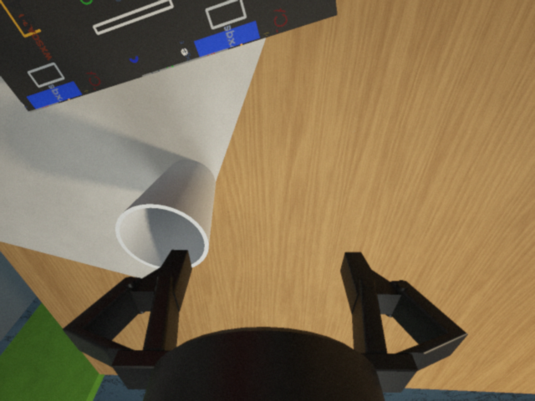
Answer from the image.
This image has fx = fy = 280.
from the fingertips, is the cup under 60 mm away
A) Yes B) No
B
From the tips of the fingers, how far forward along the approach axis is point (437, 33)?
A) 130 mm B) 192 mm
A
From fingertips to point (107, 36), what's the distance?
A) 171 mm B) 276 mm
A
